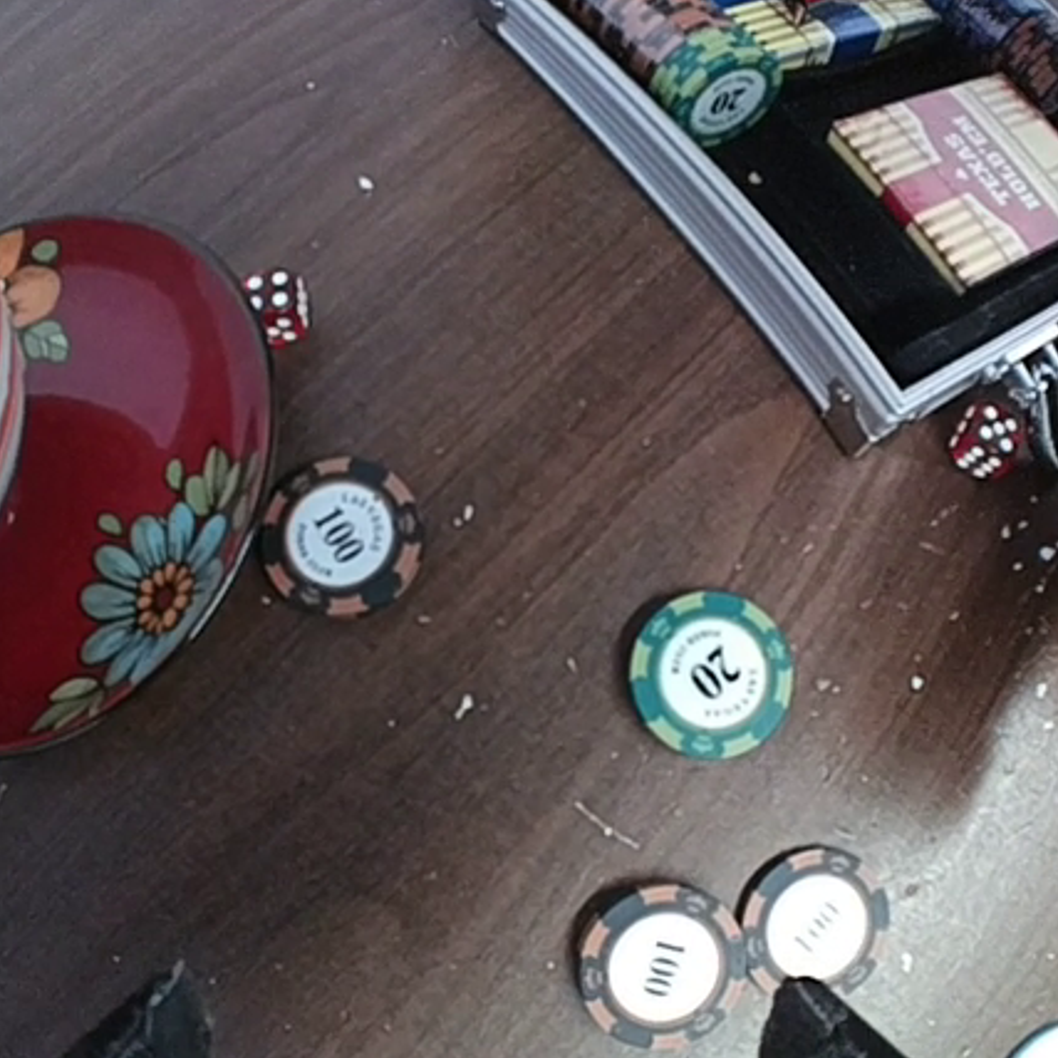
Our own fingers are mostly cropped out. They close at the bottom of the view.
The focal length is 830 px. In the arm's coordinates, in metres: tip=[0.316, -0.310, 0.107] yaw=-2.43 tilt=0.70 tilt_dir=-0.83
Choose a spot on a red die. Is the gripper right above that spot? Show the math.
Red die: pixel (276, 303)
Going straight down, the gripper lands at: (493, 932)
Offset right in the image ≈ -0.057 m
Offset up in the image ≈ 0.156 m
Image right, in the arm's axes = (cos(yaw), sin(yaw)) = (cos(-2.43), sin(-2.43)) = (-0.757, -0.653)
Image up, in the arm's axes = (-sin(yaw), cos(yaw)) = (0.653, -0.757)
Move = offset right × image right + offset up × image up = -0.057 × (-0.757, -0.653) + 0.156 × (0.653, -0.757) = (0.145, -0.081) m
Goal = tip + move = (0.316, -0.310) + (0.145, -0.081) = (0.461, -0.391) m
Length of the move = √(0.145² + (-0.081)²) = 0.166 m
Lined up (within 0.02 m)? 0.166 ≥ 0.02, so no
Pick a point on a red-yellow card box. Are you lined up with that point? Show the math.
Red-yellow card box: pixel (970, 182)
Going straight down, the gripper lands at: (493, 932)
Offset right in the image ≈ 0.147 m
Offset up in the image ≈ 0.202 m
Image right, in the arm's axes = (cos(yaw), sin(yaw)) = (cos(-2.43), sin(-2.43)) = (-0.757, -0.653)
Image up, in the arm's axes = (-sin(yaw), cos(yaw)) = (0.653, -0.757)
Move = offset right × image right + offset up × image up = 0.147 × (-0.757, -0.653) + 0.202 × (0.653, -0.757) = (0.021, -0.249) m
Goal = tip + move = (0.316, -0.310) + (0.021, -0.249) = (0.337, -0.559) m
Length of the move = √(0.021² + (-0.249)²) = 0.250 m
Lined up (within 0.02 m)? 0.250 ≥ 0.02, so no
